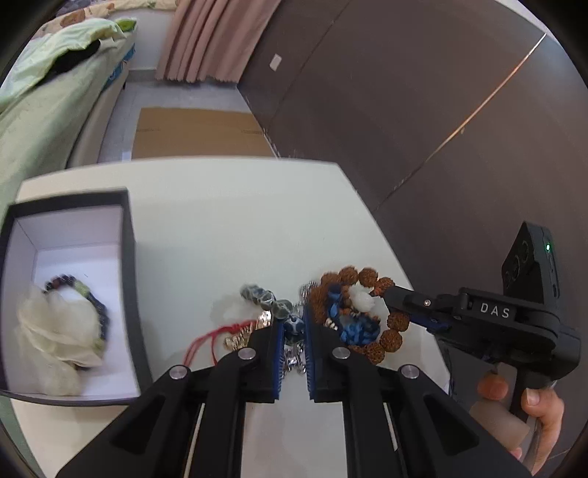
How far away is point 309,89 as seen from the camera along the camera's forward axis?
798 mm

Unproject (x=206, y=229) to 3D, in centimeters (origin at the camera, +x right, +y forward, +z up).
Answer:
(-7.4, 18.2, 1.9)

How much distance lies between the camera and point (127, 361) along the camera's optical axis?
103 millimetres

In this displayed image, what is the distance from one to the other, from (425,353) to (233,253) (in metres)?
0.248

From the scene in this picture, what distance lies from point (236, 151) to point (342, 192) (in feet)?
2.664

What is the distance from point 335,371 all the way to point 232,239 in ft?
0.476

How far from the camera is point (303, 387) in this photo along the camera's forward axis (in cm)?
15.1

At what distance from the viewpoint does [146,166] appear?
18.1cm

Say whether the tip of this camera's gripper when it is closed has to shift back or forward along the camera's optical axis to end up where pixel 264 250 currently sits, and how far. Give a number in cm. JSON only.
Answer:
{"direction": "forward", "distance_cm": 6.8}

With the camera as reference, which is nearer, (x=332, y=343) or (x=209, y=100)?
(x=332, y=343)

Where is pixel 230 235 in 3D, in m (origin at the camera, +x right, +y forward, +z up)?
(-0.054, 0.190, 0.014)

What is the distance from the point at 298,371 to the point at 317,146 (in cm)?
85.6

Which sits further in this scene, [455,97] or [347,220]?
[455,97]

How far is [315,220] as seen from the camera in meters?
0.249

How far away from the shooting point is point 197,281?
0.515 feet

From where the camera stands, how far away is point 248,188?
228mm

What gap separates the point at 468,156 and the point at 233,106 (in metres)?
1.279

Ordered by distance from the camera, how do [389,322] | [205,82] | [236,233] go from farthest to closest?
[205,82] → [236,233] → [389,322]

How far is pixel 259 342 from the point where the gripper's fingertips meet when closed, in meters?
0.044

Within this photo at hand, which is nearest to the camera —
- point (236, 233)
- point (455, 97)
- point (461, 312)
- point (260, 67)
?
point (461, 312)

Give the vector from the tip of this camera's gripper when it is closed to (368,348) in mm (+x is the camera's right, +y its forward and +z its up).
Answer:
(59, 30, -41)

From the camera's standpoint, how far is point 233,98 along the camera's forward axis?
1205 millimetres

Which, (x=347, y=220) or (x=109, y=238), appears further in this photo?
(x=347, y=220)

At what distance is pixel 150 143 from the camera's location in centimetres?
74.1

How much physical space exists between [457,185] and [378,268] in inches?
16.66

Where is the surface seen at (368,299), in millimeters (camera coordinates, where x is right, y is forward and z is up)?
(63, 181, -40)

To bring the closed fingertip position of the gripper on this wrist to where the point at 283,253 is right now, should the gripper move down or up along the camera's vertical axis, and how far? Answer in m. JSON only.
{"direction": "up", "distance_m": 0.034}
